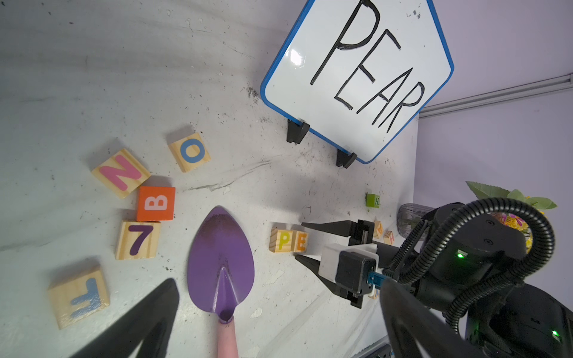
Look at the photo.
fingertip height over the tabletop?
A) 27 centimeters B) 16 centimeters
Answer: B) 16 centimeters
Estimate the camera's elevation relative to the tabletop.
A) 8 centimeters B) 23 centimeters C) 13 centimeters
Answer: B) 23 centimeters
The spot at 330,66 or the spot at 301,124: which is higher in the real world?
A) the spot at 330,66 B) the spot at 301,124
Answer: A) the spot at 330,66
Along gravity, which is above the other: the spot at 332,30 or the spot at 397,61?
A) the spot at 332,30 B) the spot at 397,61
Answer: B) the spot at 397,61
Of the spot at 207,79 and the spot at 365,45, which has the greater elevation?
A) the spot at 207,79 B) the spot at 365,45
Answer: B) the spot at 365,45
